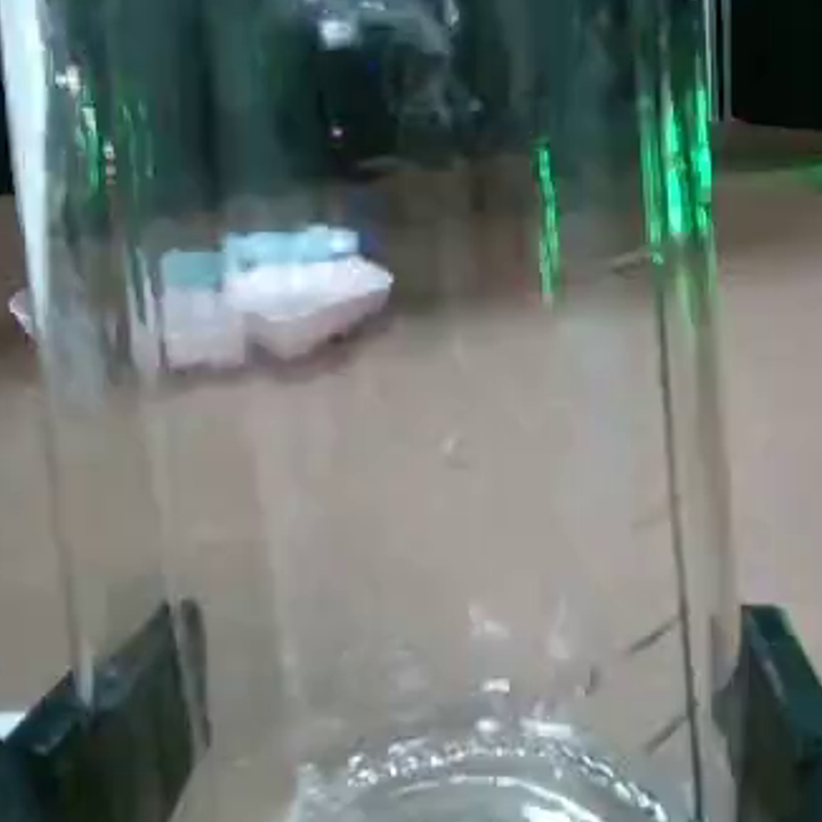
[request] Fingertips to the jar @ (361, 97), what's the distance, in cm? Tell me briefly.
[reply] 9.4 centimeters.
